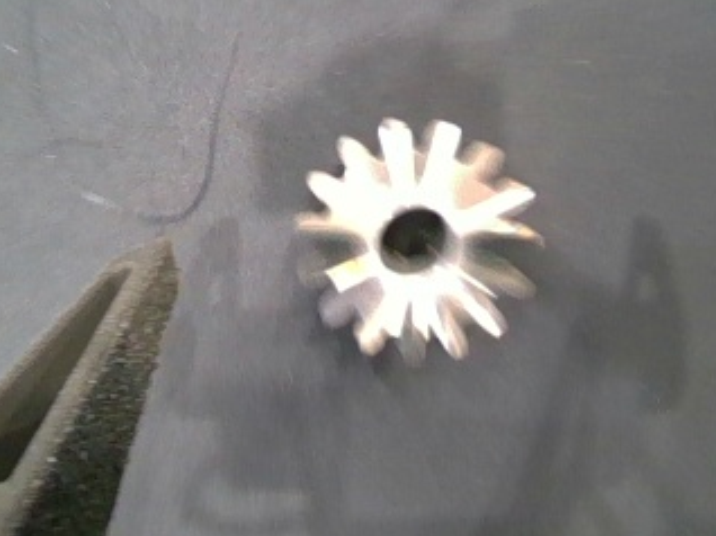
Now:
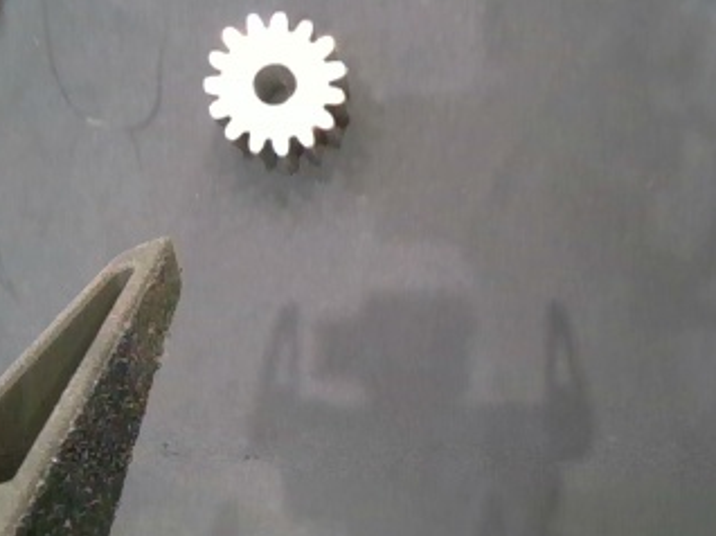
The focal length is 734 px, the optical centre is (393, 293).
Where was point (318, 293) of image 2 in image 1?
[407, 497]
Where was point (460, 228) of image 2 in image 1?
[627, 441]
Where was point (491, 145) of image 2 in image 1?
[703, 333]
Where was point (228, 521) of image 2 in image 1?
out of view
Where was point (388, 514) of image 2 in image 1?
out of view
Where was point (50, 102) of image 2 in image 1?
[31, 157]
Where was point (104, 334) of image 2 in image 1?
on the gripper
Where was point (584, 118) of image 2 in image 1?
out of view
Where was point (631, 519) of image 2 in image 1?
out of view
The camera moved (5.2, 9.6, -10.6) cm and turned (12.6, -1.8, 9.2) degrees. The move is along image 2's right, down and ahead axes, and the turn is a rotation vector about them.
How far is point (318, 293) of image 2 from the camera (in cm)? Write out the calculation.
In image 1: (407, 497)
Lens distortion: small
Without the rotation = (407, 497) rotated by (-12.6, 1.8, -9.2) degrees = (482, 678)
Parallax in y = 678 - 293 = 385 px
Pixels from centre = 678 - 293 = 385 px
Depth = (focal length * move down - pixels from centre * move ahead) / parallax = (734 * 9.6 - 385 * (-10.6)) / 385 = (7046.4 - (-4081)) / 385 = 11127.4 / 385 = 28.9 cm
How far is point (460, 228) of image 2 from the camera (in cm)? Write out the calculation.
In image 1: (627, 441)
Lens distortion: small
Without the rotation = (627, 441) rotated by (-12.6, 1.8, -9.2) degrees = (705, 576)
Parallax in y = 576 - 228 = 348 px
Pixels from centre = 576 - 293 = 283 px
Depth = (focal length * move down - pixels from centre * move ahead) / parallax = (734 * 9.6 - 283 * (-10.6)) / 348 = (7046.4 - (-2999.8)) / 348 = 10046.2 / 348 = 28.9 cm
